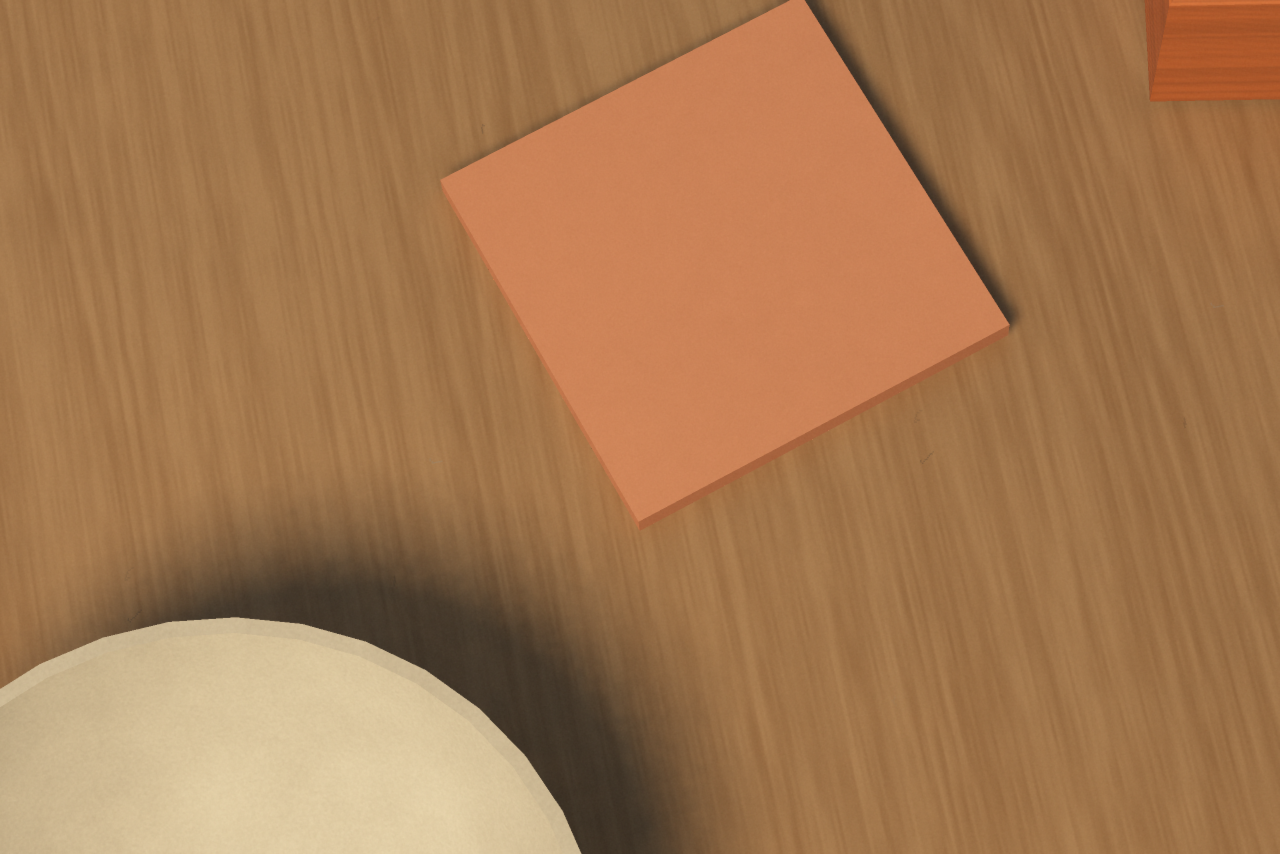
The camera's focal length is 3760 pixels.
- viewer distance to the tile at (723, 261) (cm): 75
- the point at (125, 846) distance from lens (cm): 71
- the point at (863, 212) depth value (cm): 75
- the point at (680, 66) camera range (cm): 77
- sensor-to-point at (211, 774) distance (cm): 71
- distance from camera to the point at (336, 466) (cm): 75
